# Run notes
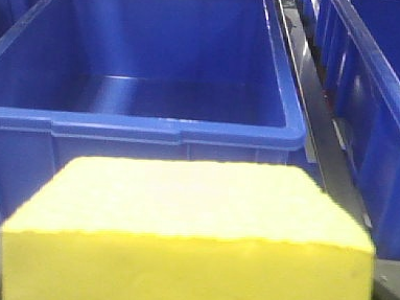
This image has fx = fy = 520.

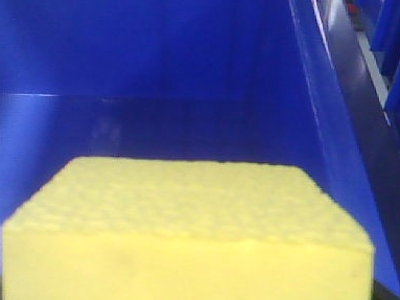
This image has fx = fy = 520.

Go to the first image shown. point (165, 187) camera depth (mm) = 91
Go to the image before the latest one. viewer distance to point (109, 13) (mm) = 880
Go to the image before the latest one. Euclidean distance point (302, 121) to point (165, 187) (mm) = 436
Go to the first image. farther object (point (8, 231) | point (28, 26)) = point (28, 26)
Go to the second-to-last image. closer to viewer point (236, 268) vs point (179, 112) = point (236, 268)
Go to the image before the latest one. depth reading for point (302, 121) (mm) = 513
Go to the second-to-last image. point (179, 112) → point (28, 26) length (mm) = 254
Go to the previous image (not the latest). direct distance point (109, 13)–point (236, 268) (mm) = 857
